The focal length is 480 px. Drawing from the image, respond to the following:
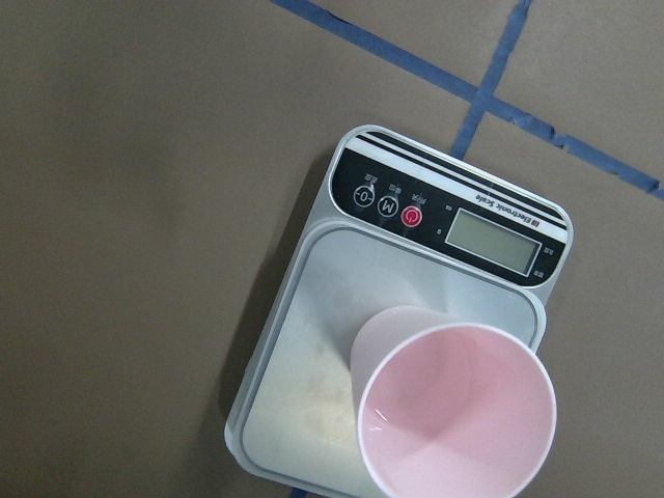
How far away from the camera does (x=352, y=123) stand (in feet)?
0.917

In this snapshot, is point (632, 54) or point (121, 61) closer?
point (121, 61)

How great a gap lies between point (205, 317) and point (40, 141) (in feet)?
0.434

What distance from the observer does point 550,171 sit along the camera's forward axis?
0.295m

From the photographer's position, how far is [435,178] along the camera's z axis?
26.9cm

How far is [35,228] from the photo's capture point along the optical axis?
268 millimetres

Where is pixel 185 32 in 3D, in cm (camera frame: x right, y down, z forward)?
(-8.1, -12.0, 26.5)

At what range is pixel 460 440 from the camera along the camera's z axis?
9.05 inches

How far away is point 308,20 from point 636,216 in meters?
0.235

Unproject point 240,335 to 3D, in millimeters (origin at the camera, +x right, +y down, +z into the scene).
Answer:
(-55, 50, 286)

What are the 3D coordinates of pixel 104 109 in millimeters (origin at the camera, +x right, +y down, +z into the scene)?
(-125, -78, 265)

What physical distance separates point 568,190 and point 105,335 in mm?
290

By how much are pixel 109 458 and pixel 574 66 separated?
36.3 cm

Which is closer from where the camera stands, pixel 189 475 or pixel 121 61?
pixel 121 61

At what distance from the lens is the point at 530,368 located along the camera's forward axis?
0.202 meters

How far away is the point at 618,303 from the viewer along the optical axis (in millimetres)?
310

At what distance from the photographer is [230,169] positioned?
27.5 centimetres

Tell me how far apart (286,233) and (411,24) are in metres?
0.140

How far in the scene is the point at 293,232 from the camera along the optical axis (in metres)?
0.283

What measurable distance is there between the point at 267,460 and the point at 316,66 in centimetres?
22.0

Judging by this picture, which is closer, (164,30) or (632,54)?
(164,30)
